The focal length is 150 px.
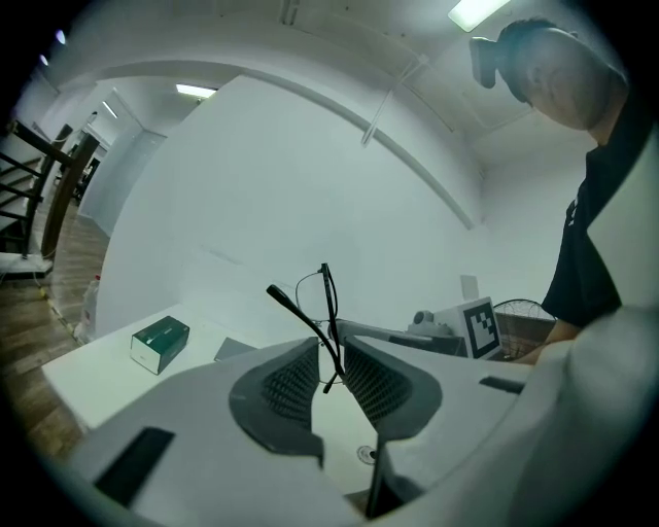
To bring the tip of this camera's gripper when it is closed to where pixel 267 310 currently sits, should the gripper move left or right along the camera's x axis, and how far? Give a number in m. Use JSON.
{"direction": "left", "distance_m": 0.297}

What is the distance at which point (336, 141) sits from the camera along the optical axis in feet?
2.618

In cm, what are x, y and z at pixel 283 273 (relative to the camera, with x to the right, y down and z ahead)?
(-21.6, 5.1, 68.9)

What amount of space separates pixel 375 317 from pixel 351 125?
1.236 m

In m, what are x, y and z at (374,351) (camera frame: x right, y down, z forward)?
(0.026, 0.054, 0.084)

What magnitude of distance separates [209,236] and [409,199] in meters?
1.179

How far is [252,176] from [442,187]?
133.6 centimetres

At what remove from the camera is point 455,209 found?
1130mm

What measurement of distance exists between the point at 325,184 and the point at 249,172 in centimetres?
38.8

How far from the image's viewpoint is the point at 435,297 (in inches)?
39.81

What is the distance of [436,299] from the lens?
101.5 cm

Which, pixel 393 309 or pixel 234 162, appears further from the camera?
pixel 393 309

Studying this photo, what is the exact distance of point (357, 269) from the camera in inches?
31.83

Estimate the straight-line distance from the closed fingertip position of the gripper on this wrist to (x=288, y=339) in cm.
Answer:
68.3

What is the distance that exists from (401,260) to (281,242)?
693 mm

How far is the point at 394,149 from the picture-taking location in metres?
0.933

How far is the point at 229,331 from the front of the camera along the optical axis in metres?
0.569

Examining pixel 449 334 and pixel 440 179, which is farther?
pixel 440 179

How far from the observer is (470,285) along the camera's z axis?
1064 millimetres

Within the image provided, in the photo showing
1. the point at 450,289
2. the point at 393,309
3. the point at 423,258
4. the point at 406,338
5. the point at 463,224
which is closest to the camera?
the point at 406,338

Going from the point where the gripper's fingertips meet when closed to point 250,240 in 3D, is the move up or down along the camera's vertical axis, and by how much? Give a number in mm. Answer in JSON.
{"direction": "up", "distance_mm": 150}

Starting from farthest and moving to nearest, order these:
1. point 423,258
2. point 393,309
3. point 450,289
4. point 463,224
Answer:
point 463,224
point 450,289
point 423,258
point 393,309

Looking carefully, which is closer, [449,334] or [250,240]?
[449,334]

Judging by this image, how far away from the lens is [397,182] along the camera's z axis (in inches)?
36.73

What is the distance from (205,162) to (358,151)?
0.864m

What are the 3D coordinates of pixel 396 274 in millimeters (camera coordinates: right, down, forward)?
(393, 74, 893)

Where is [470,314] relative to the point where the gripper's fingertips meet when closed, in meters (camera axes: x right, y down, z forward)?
(0.134, 0.000, 0.014)
